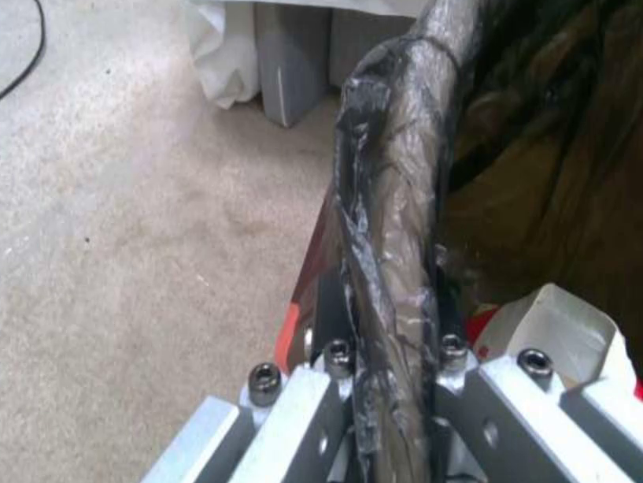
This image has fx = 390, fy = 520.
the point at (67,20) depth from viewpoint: 85 cm.
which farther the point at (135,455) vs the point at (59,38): The point at (59,38).
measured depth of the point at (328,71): 67 cm.
